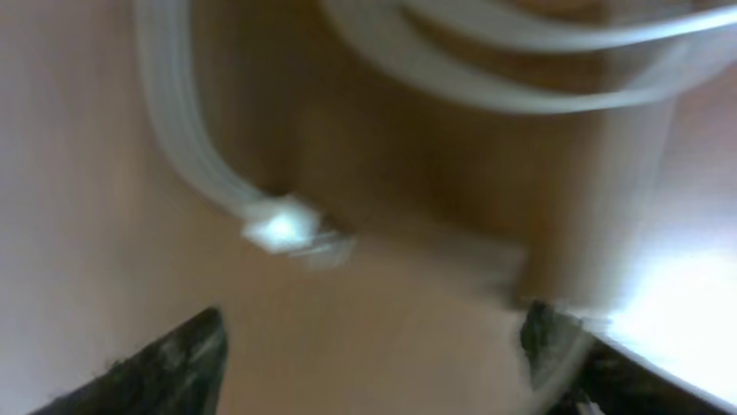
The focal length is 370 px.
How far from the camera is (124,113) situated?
13.1 cm

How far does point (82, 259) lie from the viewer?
17.5cm

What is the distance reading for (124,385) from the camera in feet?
0.197

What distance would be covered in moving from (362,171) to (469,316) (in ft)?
0.172

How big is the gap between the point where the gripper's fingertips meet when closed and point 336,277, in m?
0.031

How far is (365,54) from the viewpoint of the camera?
95 millimetres

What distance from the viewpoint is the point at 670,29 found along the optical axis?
7.2 cm

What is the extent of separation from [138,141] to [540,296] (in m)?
0.141

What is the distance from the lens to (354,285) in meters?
0.120

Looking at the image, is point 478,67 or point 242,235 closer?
point 478,67

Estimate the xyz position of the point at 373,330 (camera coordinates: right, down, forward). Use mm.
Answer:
(3, 41, 124)

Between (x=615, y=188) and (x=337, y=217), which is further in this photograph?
(x=337, y=217)

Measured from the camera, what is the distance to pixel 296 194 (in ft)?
0.383

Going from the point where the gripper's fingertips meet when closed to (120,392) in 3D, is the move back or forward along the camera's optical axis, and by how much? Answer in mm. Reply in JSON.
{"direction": "back", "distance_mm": 36}

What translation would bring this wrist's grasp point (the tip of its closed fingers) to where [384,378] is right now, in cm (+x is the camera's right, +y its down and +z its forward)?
(0.7, 2.5, 3.5)

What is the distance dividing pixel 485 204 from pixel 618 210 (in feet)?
0.096

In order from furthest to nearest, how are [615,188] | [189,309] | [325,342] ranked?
[189,309] → [325,342] → [615,188]

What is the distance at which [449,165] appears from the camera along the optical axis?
3.79 inches

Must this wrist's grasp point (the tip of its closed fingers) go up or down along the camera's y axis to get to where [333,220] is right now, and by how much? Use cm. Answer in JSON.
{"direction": "up", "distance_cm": 3.0}

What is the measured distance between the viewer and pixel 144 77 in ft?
0.401

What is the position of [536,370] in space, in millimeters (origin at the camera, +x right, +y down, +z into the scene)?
(41, 39, 88)

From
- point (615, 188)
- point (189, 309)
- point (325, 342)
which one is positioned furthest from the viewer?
point (189, 309)

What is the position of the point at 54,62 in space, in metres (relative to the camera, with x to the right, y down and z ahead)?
(-0.113, -0.052, 0.135)

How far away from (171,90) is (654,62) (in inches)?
5.10

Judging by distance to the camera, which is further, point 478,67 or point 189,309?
point 189,309

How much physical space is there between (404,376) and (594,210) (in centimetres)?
8.0

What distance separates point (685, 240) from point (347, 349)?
0.333 ft
